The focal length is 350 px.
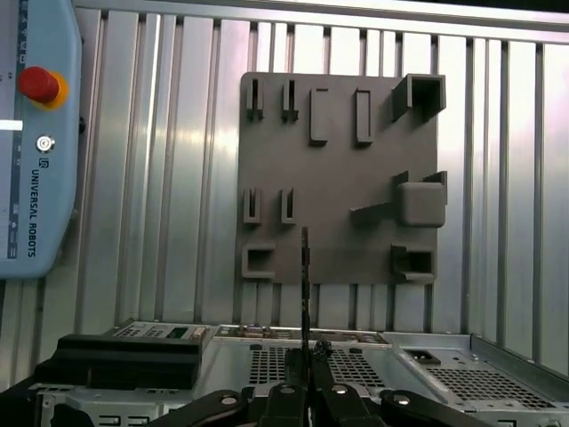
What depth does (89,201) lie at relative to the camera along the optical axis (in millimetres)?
360

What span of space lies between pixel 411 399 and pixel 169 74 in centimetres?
36.8

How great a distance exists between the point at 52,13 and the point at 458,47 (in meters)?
0.412

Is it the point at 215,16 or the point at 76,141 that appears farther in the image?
the point at 215,16

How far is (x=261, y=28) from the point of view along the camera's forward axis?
373 mm

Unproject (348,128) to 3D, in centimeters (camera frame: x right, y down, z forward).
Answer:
(6.8, -9.3, 36.6)

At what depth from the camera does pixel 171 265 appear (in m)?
0.356

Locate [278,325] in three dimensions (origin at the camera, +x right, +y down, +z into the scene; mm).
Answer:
(-5, 109, 359)

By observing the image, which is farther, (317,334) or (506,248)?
(506,248)

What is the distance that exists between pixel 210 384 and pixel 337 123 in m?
0.271

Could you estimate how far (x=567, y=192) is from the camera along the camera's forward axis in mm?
379

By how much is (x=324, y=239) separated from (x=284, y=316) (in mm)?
88

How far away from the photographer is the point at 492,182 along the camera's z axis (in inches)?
14.82

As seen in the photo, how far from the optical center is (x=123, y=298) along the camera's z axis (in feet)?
1.158

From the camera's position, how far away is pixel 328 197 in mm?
362

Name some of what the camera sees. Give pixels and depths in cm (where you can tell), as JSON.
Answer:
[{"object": "control pendant", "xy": [36, 143], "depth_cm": 31.7}, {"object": "fixture plate", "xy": [338, 178], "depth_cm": 36.3}, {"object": "ram", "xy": [304, 261]}]

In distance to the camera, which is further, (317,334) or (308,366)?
(317,334)

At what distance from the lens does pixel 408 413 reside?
10.0 centimetres
